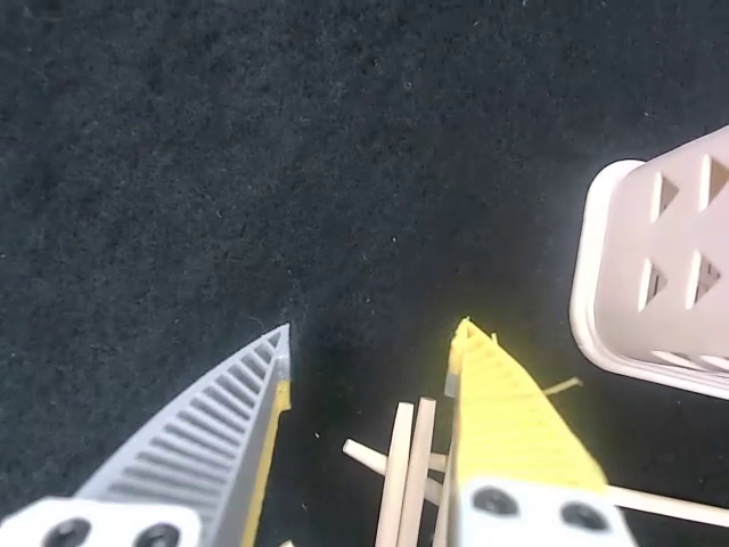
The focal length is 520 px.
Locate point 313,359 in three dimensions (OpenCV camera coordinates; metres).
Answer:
(-0.011, 0.027, 0.148)

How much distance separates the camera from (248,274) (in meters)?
0.147

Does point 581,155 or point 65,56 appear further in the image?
point 581,155

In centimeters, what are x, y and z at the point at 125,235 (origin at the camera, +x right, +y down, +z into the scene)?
(-6.1, -0.9, 14.1)

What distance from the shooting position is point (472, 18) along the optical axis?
17.3cm

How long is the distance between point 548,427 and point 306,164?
0.098m

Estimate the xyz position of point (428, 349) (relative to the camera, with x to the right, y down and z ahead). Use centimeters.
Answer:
(2.3, 2.5, 15.6)

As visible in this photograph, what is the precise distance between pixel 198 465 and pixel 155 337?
0.062m

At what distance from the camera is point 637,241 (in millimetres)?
144

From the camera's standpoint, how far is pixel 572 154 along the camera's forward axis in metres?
0.174

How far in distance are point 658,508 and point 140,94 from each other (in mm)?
202

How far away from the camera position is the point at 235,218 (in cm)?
14.8

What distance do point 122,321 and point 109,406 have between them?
22 millimetres

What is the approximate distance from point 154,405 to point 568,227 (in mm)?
137

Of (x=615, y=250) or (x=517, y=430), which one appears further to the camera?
(x=615, y=250)

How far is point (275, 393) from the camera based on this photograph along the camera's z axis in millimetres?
111

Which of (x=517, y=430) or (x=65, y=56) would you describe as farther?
(x=65, y=56)

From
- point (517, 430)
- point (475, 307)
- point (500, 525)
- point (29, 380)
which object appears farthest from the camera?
point (475, 307)

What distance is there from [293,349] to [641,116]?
0.145 m

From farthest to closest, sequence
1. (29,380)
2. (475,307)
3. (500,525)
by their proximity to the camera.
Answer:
(475,307) → (29,380) → (500,525)

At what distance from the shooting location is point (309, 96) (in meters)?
0.158

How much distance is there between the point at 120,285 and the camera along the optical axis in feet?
0.458

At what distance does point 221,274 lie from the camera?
0.146 metres
